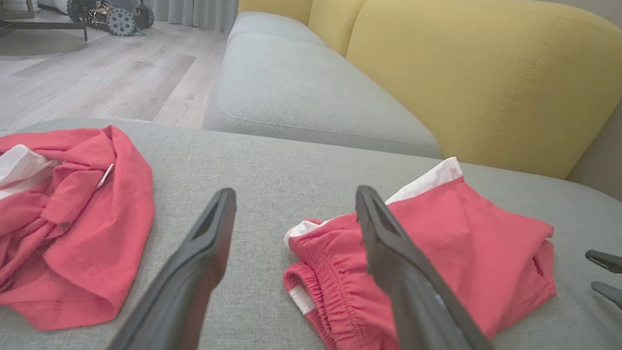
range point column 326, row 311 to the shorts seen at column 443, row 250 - 11 centimeters
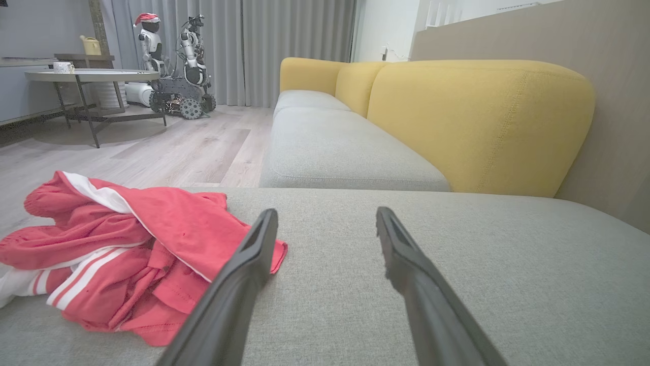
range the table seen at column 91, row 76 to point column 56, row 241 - 187 centimeters
